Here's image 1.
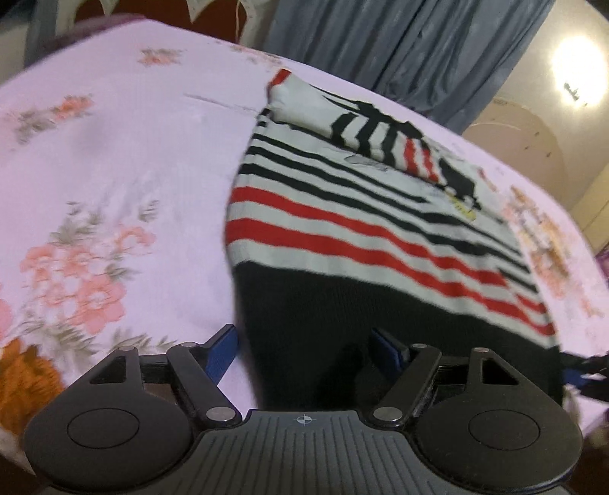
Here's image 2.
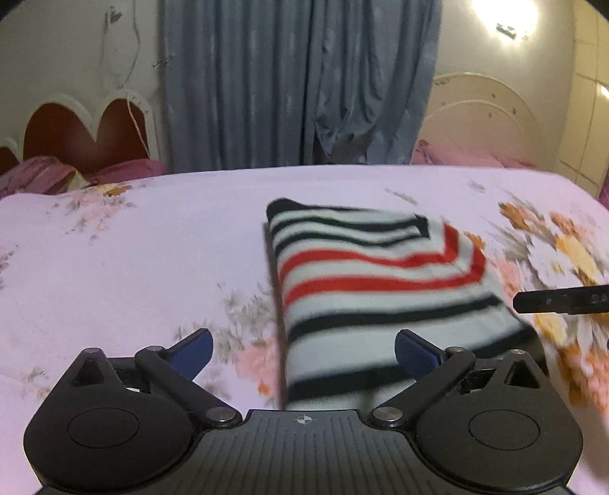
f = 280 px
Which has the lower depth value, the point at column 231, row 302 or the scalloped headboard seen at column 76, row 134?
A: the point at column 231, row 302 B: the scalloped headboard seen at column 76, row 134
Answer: A
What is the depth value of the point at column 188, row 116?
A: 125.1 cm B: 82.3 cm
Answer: A
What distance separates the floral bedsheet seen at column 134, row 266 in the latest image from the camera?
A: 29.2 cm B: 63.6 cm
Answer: A
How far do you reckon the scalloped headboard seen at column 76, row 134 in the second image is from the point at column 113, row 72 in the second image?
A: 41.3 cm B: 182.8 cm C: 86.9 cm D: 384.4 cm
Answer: A
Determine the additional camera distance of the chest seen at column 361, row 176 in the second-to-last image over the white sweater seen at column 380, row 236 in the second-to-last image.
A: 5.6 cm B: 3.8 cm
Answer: A
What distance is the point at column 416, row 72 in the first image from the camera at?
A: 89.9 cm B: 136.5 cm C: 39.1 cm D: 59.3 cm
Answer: B
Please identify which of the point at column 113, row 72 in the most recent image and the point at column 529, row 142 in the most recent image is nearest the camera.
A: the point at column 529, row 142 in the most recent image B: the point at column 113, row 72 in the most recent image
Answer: B
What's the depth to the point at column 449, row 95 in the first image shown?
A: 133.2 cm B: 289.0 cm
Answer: A
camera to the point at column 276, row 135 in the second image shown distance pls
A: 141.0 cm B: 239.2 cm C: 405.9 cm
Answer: A
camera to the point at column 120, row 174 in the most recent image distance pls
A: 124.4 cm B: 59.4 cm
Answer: A
